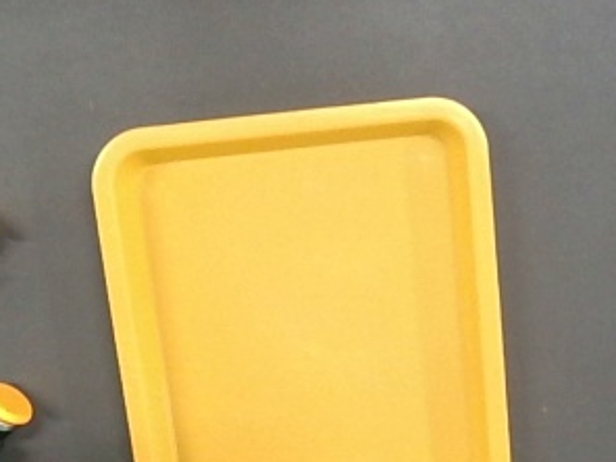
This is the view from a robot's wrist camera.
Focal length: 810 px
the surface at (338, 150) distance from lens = 22.3 in
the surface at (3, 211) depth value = 22.8 in
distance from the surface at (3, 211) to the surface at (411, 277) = 11.6 in
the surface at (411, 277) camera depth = 22.6 in
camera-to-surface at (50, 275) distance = 22.9 in
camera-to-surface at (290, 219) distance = 22.5 in
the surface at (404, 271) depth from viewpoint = 22.6 in
